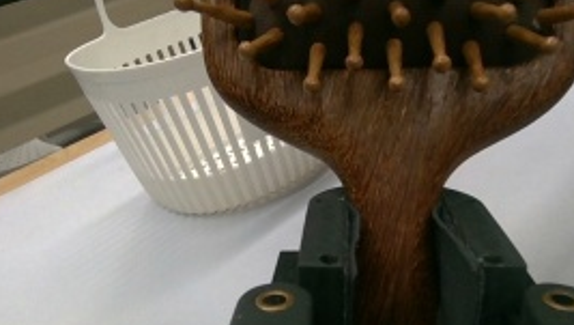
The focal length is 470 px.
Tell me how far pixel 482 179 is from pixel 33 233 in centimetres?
30.1

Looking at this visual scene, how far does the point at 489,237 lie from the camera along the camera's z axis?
0.07m

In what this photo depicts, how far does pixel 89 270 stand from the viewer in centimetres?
28.8

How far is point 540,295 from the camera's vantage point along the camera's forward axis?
2.34 inches

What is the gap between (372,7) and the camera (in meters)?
0.08

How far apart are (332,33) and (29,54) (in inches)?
56.13

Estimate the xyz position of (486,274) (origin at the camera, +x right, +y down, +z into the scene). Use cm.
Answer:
(2.8, 1.5, 6.1)

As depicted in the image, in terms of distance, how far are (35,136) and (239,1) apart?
1.46m

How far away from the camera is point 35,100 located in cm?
135.8

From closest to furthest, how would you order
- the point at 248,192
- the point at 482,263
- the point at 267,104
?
the point at 482,263 → the point at 267,104 → the point at 248,192

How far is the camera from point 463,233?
7.2 centimetres

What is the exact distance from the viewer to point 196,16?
35.2cm

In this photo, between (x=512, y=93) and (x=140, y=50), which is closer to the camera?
(x=512, y=93)

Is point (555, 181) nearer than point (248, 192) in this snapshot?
Yes

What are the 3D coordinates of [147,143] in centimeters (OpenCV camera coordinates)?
(-7.7, -1.0, 27.5)

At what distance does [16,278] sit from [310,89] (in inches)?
11.44

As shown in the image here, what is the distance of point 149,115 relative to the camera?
26.1 centimetres

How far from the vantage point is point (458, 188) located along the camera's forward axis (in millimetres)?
259

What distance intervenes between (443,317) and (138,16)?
151.1 centimetres

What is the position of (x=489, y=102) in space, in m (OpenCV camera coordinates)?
(0.035, -0.011, 0.079)

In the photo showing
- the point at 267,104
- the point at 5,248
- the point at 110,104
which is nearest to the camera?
the point at 267,104

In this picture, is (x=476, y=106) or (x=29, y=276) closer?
(x=476, y=106)
